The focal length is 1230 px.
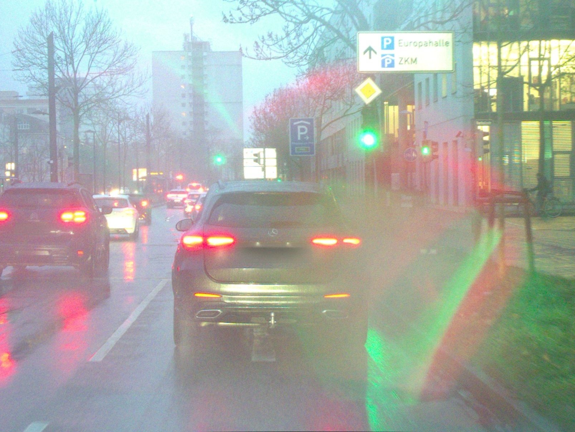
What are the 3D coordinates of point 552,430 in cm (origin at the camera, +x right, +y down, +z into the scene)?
(158, 127, 732)

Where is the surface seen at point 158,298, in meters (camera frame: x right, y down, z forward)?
(-1.12, 0.72, 10.75)

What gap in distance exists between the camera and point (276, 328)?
10.8 metres

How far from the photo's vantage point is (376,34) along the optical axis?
2485cm

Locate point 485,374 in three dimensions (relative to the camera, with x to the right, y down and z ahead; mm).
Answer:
(1512, 1198, 9384)

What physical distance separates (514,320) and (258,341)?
8.84 ft

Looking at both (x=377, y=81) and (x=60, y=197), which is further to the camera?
(x=377, y=81)

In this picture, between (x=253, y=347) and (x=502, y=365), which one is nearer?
(x=502, y=365)

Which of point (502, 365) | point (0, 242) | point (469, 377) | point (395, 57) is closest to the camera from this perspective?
point (502, 365)

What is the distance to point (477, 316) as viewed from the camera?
12344 millimetres

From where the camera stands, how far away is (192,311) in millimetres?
10712

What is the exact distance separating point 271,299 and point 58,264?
10.2 metres

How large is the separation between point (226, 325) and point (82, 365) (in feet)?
4.17

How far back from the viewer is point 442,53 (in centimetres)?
2490

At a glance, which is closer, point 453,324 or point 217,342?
point 217,342

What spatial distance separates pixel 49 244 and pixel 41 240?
0.15 m

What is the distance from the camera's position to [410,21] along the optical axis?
81.5ft

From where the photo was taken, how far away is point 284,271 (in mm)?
10769

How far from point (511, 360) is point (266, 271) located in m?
2.38

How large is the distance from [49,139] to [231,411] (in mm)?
10382

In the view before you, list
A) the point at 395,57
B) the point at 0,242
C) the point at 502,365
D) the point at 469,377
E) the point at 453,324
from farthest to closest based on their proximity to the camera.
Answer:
the point at 395,57
the point at 0,242
the point at 453,324
the point at 469,377
the point at 502,365

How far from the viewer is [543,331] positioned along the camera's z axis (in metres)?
10.8

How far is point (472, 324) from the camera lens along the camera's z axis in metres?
11.6
